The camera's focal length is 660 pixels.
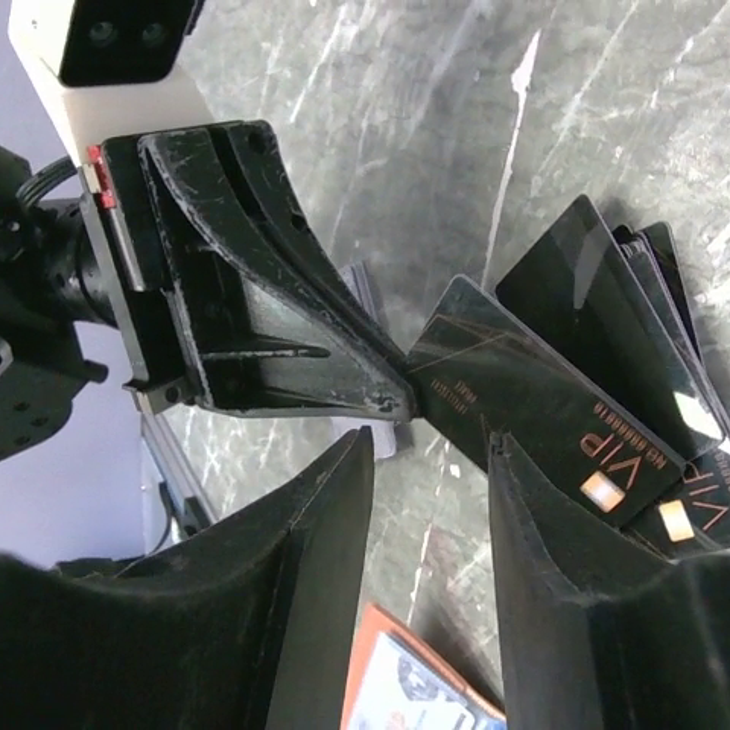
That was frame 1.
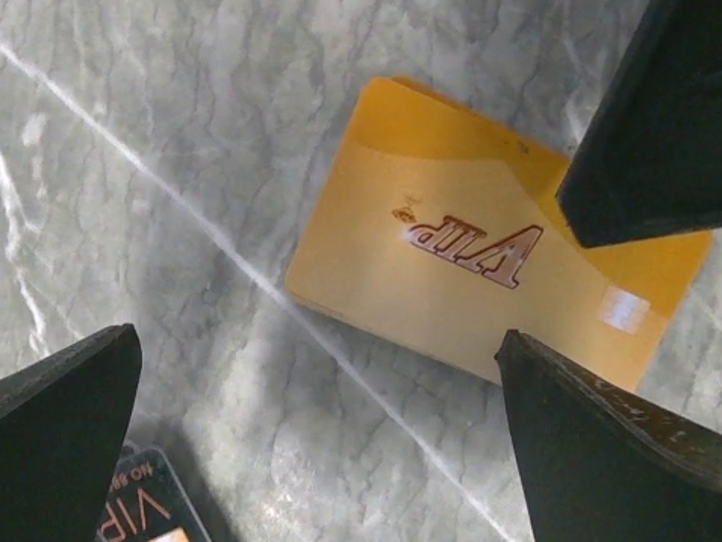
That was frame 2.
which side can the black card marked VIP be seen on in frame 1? Right
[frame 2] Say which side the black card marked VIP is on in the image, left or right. Left
